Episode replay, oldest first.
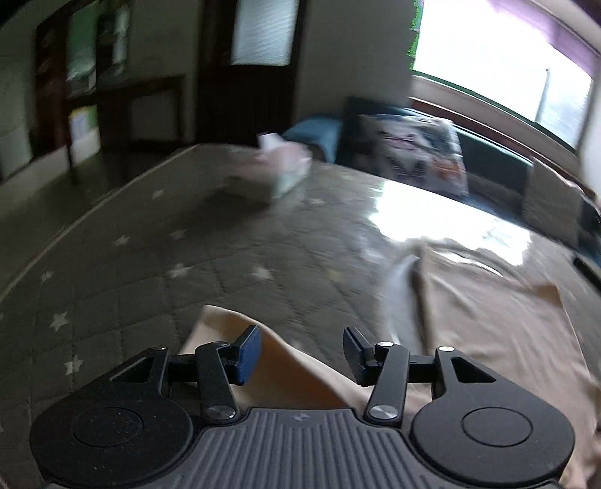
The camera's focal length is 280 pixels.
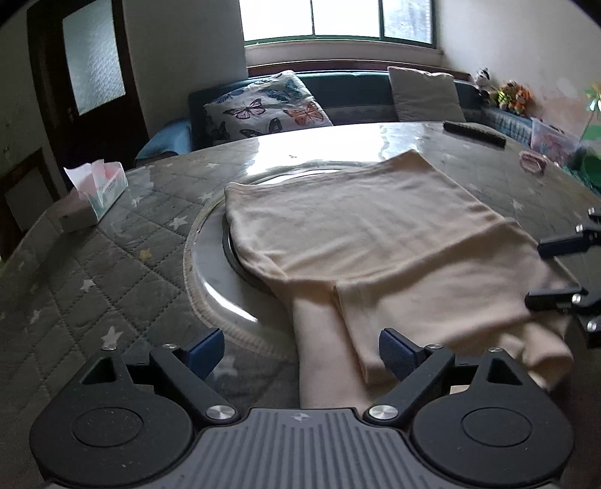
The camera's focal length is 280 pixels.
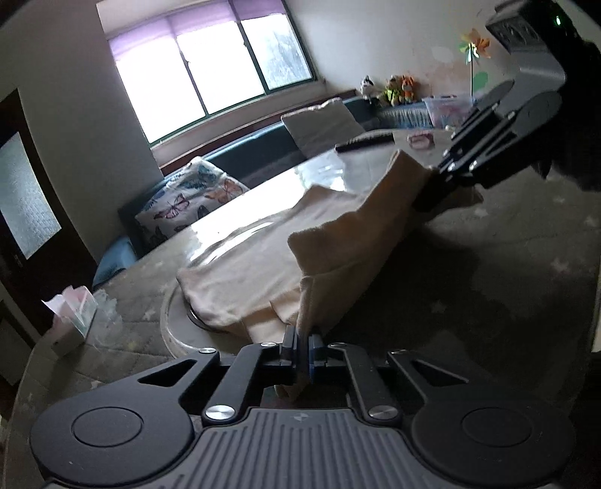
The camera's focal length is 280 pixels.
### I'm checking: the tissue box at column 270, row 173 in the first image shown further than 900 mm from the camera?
no

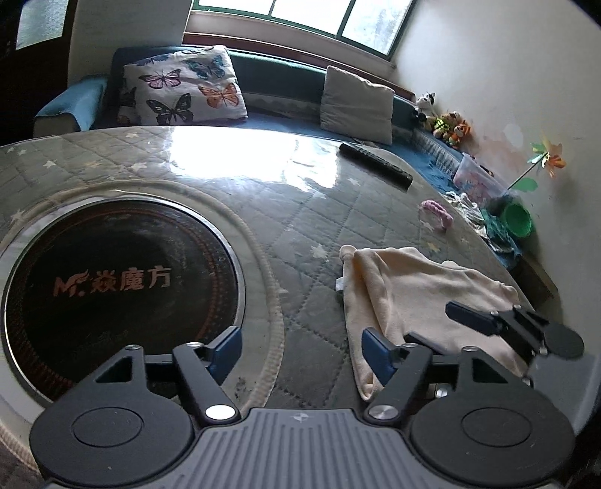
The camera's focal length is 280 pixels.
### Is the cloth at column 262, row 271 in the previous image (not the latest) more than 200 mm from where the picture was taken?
yes

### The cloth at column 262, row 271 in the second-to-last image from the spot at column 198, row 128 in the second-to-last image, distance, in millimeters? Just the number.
2511

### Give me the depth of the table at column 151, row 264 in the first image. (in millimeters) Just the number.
278

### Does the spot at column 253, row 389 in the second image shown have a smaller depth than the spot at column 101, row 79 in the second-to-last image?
yes

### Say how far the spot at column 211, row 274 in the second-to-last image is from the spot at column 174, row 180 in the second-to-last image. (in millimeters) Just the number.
1522

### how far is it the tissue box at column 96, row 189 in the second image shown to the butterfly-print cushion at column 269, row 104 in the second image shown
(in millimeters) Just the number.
1311

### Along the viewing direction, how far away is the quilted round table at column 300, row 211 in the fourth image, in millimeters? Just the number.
342

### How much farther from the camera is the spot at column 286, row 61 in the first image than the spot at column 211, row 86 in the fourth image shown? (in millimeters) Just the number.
595

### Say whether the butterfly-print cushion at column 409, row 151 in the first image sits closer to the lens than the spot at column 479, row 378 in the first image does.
no

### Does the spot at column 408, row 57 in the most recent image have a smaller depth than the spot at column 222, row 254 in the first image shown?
no

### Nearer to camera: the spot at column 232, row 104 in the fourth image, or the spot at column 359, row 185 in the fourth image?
spot at column 359, row 185 in the fourth image

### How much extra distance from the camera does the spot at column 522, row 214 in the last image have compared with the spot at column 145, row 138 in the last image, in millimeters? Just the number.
1047

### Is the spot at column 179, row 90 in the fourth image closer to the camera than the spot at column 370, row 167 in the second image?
no

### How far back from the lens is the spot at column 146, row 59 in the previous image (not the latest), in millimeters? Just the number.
1858

